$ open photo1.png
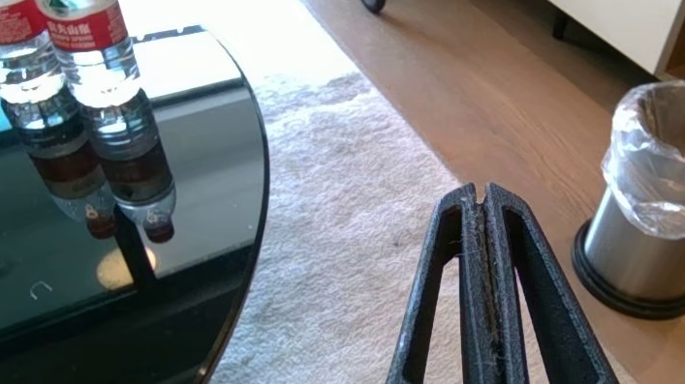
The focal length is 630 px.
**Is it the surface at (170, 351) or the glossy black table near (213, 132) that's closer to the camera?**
For the surface at (170, 351) versus the glossy black table near (213, 132), closer to the camera is the surface at (170, 351).

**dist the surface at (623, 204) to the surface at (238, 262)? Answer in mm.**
Measured in 3D, the distance from the surface at (623, 204) to the surface at (238, 262) is 579 millimeters.

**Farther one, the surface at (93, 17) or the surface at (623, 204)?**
Ranking the surface at (93, 17) and the surface at (623, 204) by depth, the farther comes out as the surface at (623, 204).

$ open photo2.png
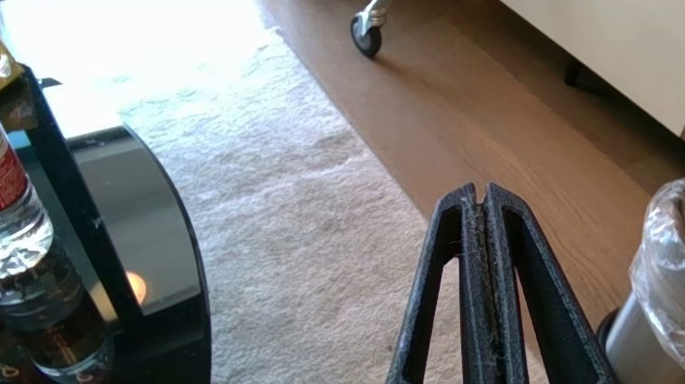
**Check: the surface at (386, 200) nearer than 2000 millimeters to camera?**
Yes.

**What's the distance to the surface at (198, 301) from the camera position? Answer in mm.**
The picture puts the surface at (198, 301) at a depth of 455 millimeters.

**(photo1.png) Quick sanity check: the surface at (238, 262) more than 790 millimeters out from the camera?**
No.

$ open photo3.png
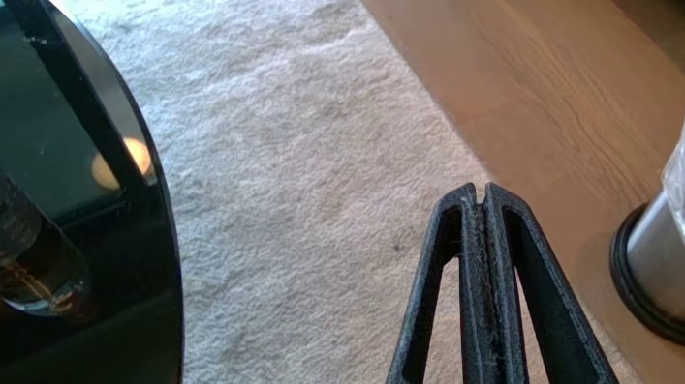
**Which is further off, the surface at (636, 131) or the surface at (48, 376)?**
Given the surface at (636, 131) and the surface at (48, 376), the farther one from the lens is the surface at (636, 131).

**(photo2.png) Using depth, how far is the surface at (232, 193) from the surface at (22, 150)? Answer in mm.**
The actual distance between the surface at (232, 193) and the surface at (22, 150) is close to 612 millimeters.

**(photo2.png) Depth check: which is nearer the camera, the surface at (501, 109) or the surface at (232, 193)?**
From the camera's viewpoint, the closer of the surface at (501, 109) and the surface at (232, 193) is the surface at (232, 193).

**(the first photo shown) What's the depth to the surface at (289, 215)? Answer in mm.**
The surface at (289, 215) lies at roughly 1138 millimeters from the camera.

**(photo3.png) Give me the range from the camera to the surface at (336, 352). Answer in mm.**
In camera coordinates, the surface at (336, 352) has a depth of 806 millimeters.

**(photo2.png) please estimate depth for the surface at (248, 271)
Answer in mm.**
The surface at (248, 271) has a depth from the camera of 1053 millimeters.

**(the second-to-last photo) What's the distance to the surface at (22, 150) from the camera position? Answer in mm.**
Along the camera's viewing axis, the surface at (22, 150) is 582 millimeters out.

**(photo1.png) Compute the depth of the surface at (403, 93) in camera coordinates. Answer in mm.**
The surface at (403, 93) lies at roughly 1419 millimeters from the camera.

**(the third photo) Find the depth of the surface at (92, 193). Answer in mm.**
Measured from the camera, the surface at (92, 193) is 421 millimeters away.

